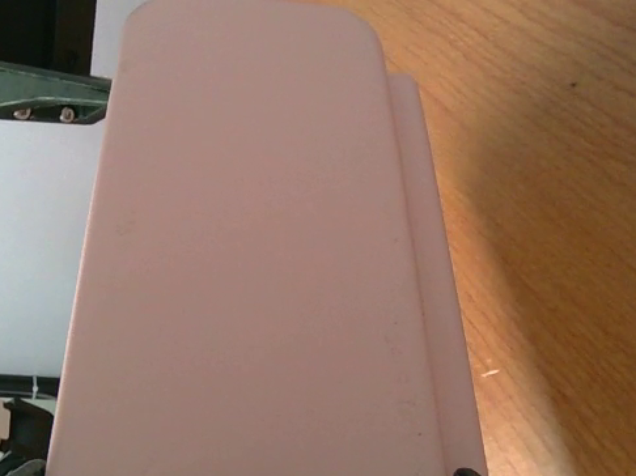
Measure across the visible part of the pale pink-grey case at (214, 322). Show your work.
Actual size ≈ 8.1 cm
Opposite edges: (76, 303), (466, 357)
Size in pixels = √((466 − 76)² + (357 − 303)²) = 394 px
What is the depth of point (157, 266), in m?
0.101
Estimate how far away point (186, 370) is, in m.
0.093
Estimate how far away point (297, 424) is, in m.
0.091
